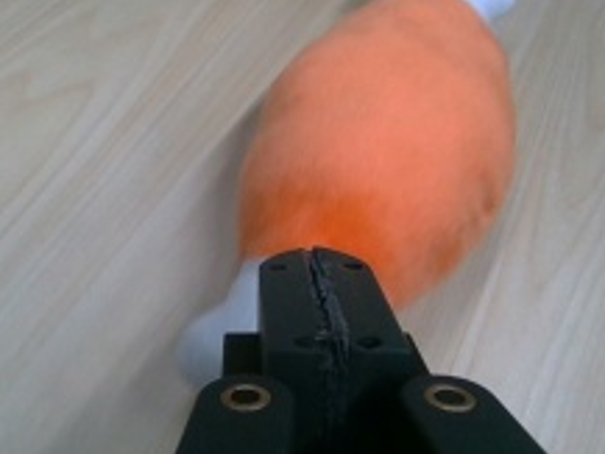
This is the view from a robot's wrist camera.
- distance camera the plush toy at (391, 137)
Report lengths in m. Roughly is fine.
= 0.16
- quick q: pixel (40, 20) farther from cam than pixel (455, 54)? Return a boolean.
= true
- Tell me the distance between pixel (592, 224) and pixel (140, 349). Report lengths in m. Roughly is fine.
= 0.16
